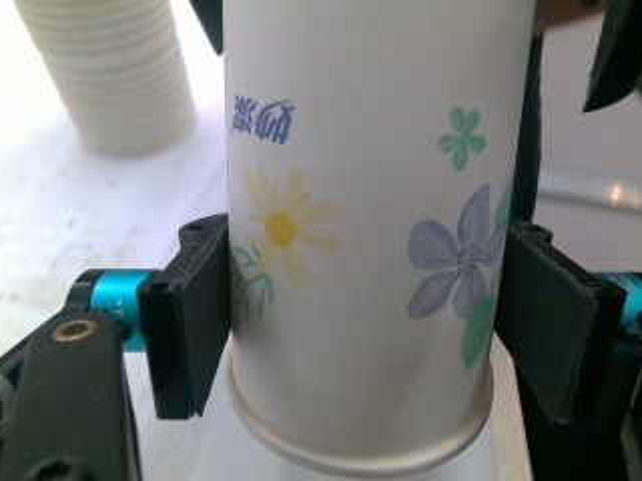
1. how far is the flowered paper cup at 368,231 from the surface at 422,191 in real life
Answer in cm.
0.9cm
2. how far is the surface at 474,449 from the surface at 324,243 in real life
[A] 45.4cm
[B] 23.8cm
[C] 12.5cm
[C] 12.5cm
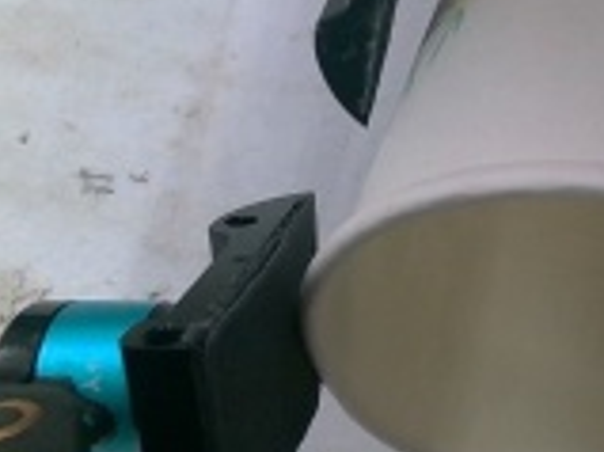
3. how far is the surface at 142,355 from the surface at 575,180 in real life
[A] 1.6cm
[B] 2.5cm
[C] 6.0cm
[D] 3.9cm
[D] 3.9cm
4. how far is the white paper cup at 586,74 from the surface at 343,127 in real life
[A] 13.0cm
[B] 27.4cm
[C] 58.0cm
[A] 13.0cm
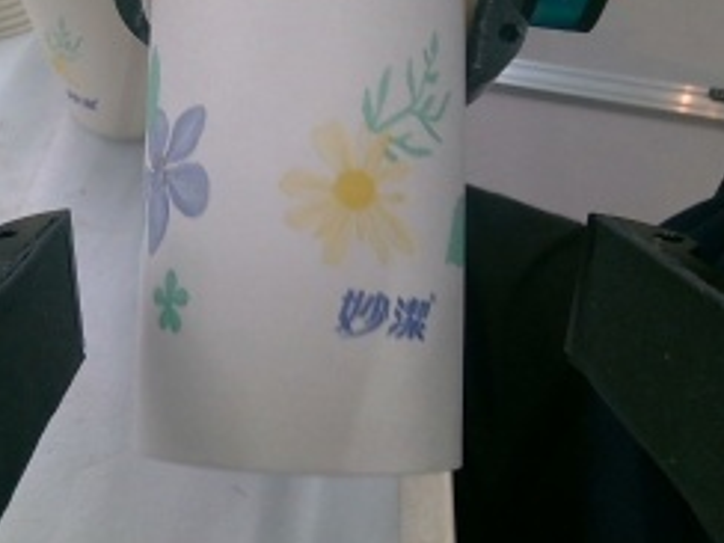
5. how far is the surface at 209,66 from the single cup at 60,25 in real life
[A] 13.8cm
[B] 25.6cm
[A] 13.8cm
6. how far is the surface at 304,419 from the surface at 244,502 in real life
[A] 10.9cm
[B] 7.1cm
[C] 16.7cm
[A] 10.9cm
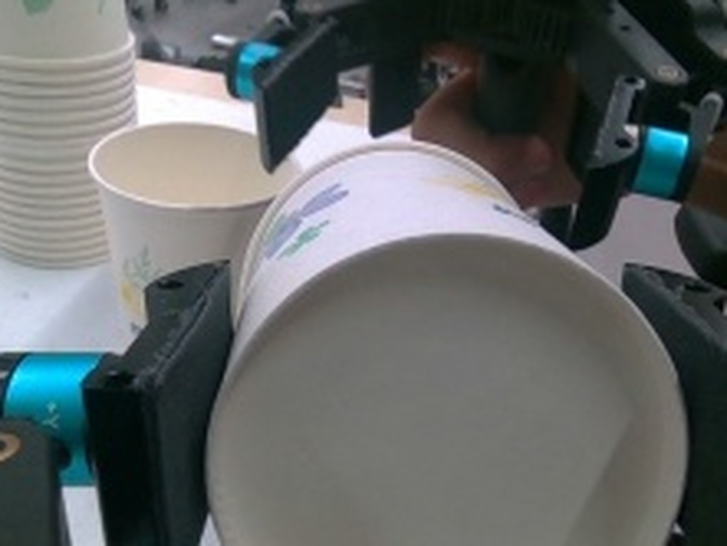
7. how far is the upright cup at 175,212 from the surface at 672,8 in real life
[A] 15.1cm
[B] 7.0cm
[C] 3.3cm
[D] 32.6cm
[A] 15.1cm
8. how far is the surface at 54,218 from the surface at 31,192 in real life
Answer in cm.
1.4cm
